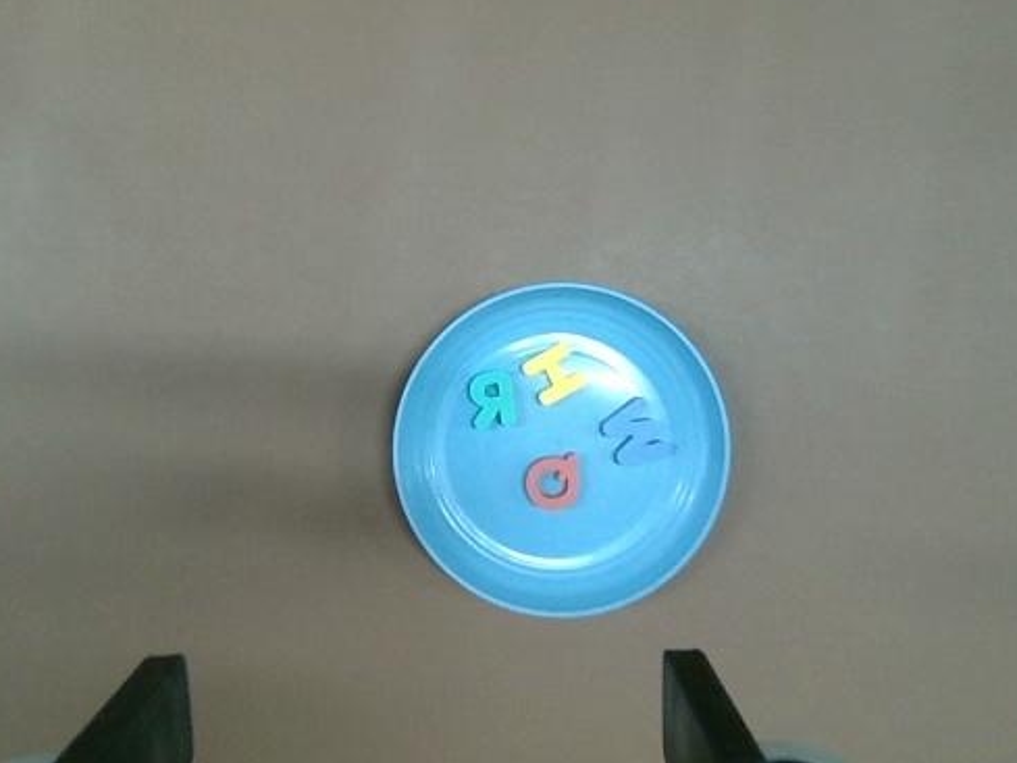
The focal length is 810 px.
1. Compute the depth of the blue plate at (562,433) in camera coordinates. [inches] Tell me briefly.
The camera is separated from the blue plate at (562,433) by 19.5 inches.
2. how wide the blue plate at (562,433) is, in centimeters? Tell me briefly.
Side to side, the width of the blue plate at (562,433) is about 19.8 centimeters.
